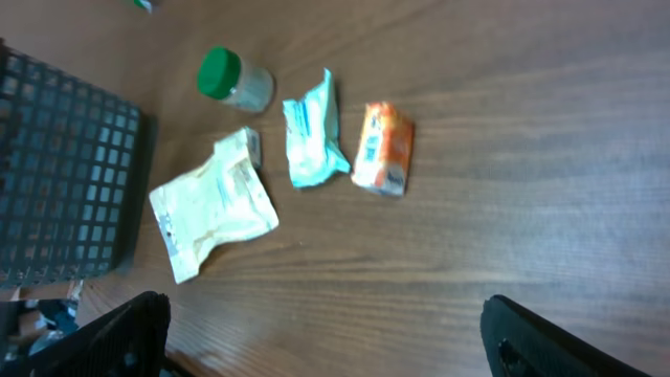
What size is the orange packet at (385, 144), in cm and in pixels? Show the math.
Physical span ≈ 7.6 cm
Endpoints: (376, 192), (394, 107)
Span in pixels = √((394 - 376)² + (192 - 107)²) = 87 px
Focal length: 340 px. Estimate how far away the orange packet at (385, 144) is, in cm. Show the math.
Depth = focal length × physical span / span in pixels = 340 × 7.6 / 87 = 29.7 cm
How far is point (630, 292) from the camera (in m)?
0.213
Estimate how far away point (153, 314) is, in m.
0.087
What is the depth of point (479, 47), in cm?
30.4
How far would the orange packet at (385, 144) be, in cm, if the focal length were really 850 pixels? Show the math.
Depth = focal length × physical span / span in pixels = 850 × 7.6 / 87 = 74.3 cm
